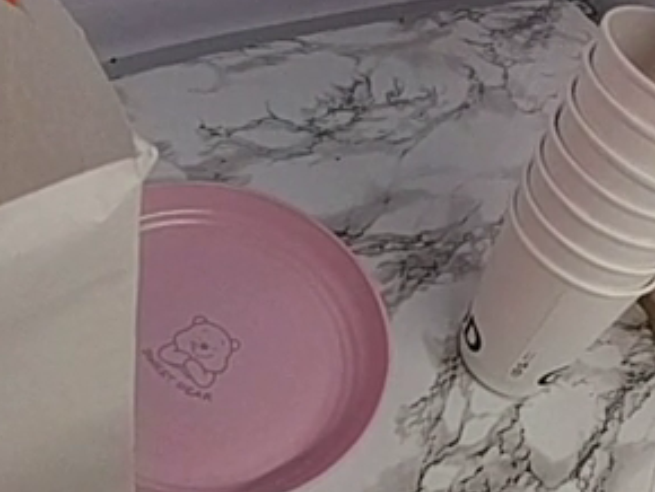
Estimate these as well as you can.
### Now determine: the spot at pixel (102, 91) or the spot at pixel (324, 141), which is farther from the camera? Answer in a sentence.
Seen from the camera, of the spot at pixel (102, 91) and the spot at pixel (324, 141) the further one is the spot at pixel (324, 141).

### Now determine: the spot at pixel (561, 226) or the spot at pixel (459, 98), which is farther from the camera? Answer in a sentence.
Seen from the camera, of the spot at pixel (561, 226) and the spot at pixel (459, 98) the further one is the spot at pixel (459, 98).

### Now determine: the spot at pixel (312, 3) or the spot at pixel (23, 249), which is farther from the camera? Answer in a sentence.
Seen from the camera, of the spot at pixel (312, 3) and the spot at pixel (23, 249) the further one is the spot at pixel (312, 3).

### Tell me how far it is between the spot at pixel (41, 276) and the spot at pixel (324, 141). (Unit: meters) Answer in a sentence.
The segment joining the spot at pixel (41, 276) and the spot at pixel (324, 141) has a length of 0.430m.

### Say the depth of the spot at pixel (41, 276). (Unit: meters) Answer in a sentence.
The distance between the lens and the spot at pixel (41, 276) is 0.110m.

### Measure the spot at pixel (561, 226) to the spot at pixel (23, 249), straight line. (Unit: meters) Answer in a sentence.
The spot at pixel (561, 226) and the spot at pixel (23, 249) are 0.268m apart.

